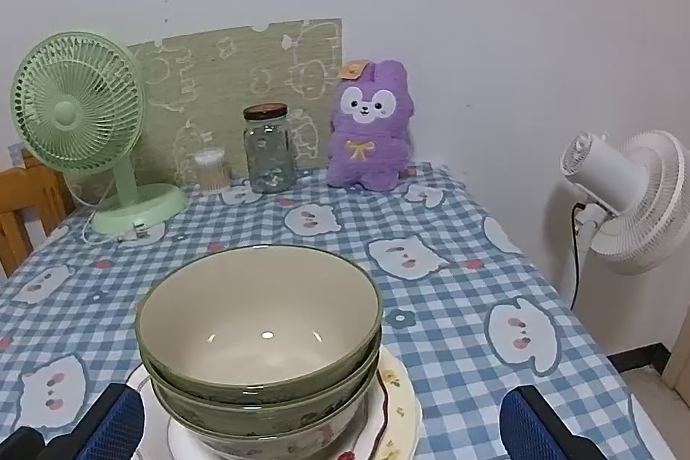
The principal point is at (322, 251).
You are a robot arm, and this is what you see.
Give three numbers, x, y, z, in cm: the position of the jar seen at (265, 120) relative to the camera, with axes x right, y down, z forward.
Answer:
[-8.6, -22.5, 67.2]
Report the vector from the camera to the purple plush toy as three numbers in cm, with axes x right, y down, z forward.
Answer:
[8.5, -25.2, 67.0]
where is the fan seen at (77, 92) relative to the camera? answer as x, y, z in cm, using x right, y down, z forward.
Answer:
[-32.1, -22.7, 49.4]
